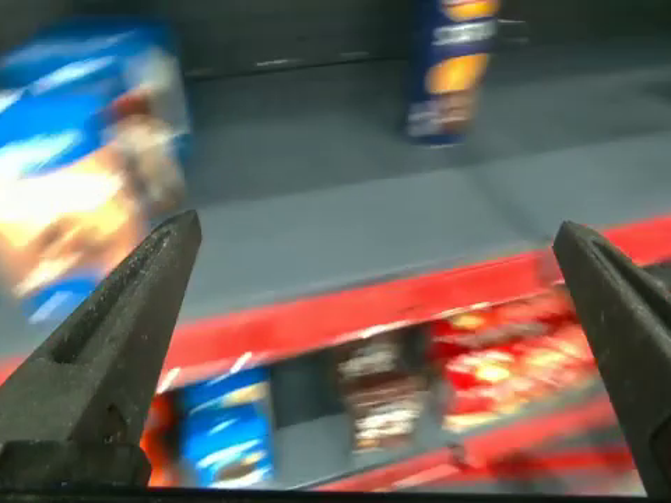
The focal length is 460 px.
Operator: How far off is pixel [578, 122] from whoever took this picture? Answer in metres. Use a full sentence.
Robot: The camera is separated from pixel [578, 122] by 0.514 m.
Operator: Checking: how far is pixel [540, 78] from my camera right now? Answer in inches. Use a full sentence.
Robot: The depth of pixel [540, 78] is 22.8 in.
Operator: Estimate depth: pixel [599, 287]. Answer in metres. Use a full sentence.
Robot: The range from the camera to pixel [599, 287] is 0.104 m.
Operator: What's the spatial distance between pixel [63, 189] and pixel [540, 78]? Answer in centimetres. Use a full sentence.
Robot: Taking depth into account, pixel [63, 189] and pixel [540, 78] are 55.4 cm apart.
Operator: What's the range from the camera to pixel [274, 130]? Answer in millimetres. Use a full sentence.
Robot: Pixel [274, 130] sits 503 mm from the camera.
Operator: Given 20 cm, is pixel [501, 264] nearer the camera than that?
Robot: no
